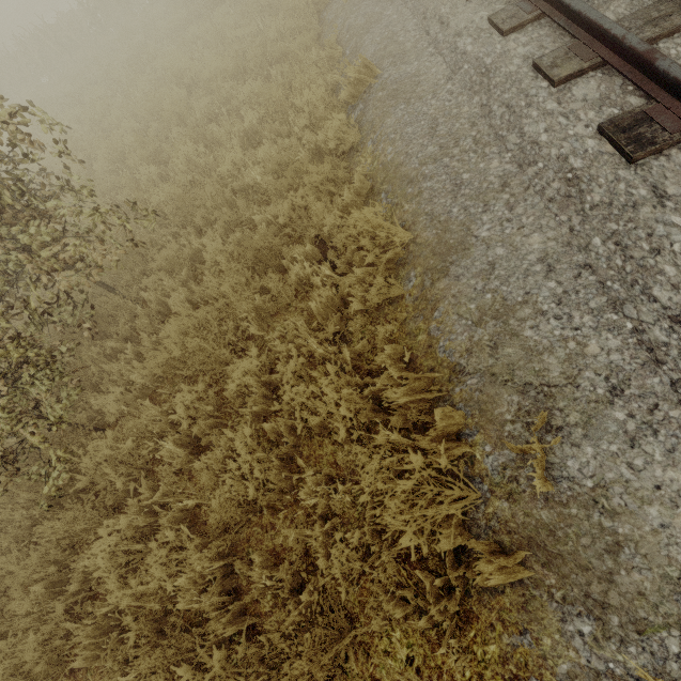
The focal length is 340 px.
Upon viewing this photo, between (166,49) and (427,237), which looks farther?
(166,49)

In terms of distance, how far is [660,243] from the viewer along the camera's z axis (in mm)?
2234

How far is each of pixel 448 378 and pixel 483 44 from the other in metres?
3.97

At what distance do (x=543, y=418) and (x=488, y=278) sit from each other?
1.18 meters

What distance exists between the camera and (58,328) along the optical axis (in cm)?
423

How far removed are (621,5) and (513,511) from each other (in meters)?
4.81

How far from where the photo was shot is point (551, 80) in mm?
3192

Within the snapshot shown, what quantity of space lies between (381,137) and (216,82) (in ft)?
15.1

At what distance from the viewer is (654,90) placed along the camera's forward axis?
2661mm

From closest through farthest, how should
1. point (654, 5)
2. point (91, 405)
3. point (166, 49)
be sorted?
point (654, 5)
point (91, 405)
point (166, 49)

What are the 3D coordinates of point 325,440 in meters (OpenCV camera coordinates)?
(-0.14, 0.94, 3.20)

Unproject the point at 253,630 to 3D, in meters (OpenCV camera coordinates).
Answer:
(-0.69, 2.30, 2.72)

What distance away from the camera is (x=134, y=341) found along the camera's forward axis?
4.90 m

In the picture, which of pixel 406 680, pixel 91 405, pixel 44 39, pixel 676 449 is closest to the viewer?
pixel 676 449

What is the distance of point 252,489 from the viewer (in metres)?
2.77

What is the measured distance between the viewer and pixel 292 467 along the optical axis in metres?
3.21

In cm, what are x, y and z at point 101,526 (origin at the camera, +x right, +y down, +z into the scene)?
(-224, 174, 321)

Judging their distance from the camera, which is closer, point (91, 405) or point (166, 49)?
point (91, 405)

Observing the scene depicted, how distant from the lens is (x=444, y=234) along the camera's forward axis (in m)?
3.12

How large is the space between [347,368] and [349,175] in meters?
2.96

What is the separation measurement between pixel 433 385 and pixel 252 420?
181 centimetres

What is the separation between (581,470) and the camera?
1.98 metres

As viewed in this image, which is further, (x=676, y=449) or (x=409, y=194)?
(x=409, y=194)
